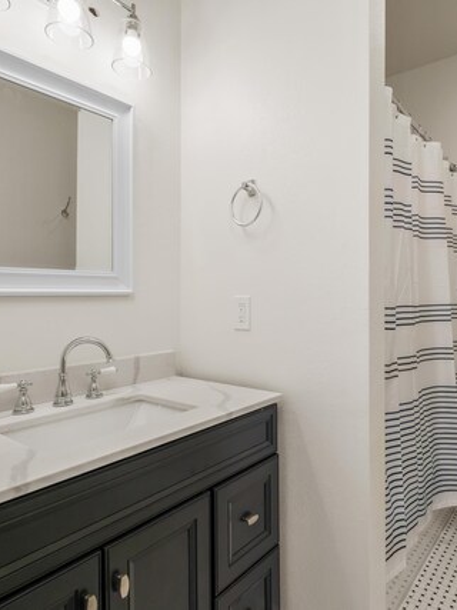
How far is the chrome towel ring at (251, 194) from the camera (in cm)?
146.1
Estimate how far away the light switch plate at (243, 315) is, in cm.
150.1
